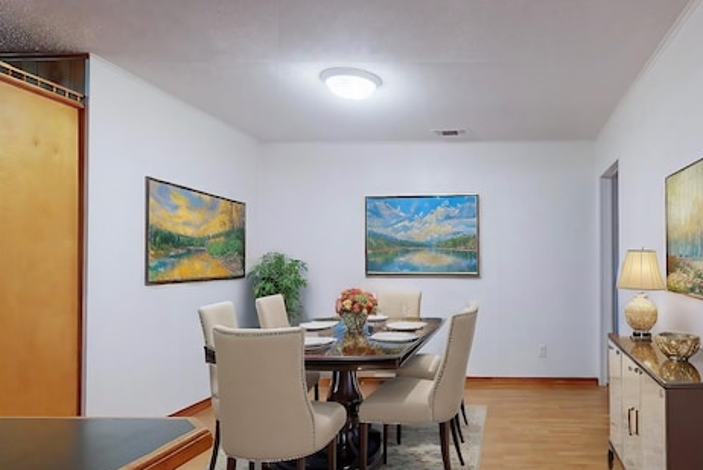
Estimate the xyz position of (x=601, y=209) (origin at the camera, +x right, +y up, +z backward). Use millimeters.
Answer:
(2579, 268, -5361)

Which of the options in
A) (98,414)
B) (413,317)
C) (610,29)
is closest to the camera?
(610,29)

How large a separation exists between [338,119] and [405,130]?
2.33ft

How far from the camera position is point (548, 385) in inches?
209

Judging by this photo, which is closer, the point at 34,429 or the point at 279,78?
the point at 34,429

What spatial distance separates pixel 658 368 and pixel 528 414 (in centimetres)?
239

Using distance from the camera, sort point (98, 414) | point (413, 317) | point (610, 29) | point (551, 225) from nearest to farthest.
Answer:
point (610, 29)
point (98, 414)
point (413, 317)
point (551, 225)

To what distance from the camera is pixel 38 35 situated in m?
3.36

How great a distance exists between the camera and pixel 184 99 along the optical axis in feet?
15.1

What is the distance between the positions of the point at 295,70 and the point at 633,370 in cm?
283

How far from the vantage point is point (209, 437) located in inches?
49.2

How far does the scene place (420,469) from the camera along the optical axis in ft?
10.3

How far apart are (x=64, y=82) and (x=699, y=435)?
12.9ft

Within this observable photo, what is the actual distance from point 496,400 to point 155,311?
301 cm

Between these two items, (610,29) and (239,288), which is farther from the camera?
(239,288)

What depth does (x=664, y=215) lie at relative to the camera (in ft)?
10.1

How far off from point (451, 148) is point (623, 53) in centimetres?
264

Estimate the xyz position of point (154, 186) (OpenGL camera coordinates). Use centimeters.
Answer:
(-147, 36, -425)

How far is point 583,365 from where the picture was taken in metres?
5.41

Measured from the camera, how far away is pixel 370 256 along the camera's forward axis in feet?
19.6

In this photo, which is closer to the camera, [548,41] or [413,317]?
[548,41]

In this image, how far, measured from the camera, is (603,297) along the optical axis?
5.29 metres

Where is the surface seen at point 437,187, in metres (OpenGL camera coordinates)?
(0.95, 0.51, -5.87)
